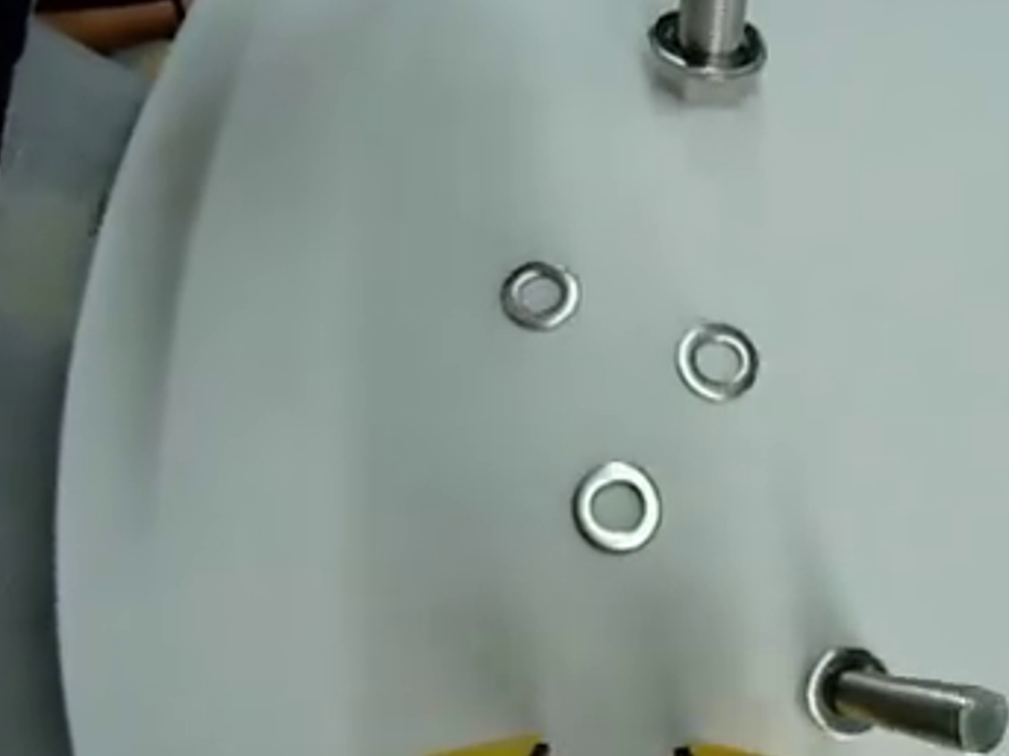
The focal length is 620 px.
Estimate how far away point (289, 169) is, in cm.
17.0
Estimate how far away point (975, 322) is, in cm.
14.2
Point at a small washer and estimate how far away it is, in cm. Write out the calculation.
Location: (613, 475)
Edge pixels: (617, 463), (617, 551)
Size in pixels = 551 - 463 = 88 px
Actual size: about 1.9 cm
Distance from the camera = focal length * actual size / size in pixels = 620 * 1.9 / 88 = 13.4 cm
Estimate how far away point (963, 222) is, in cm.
15.0
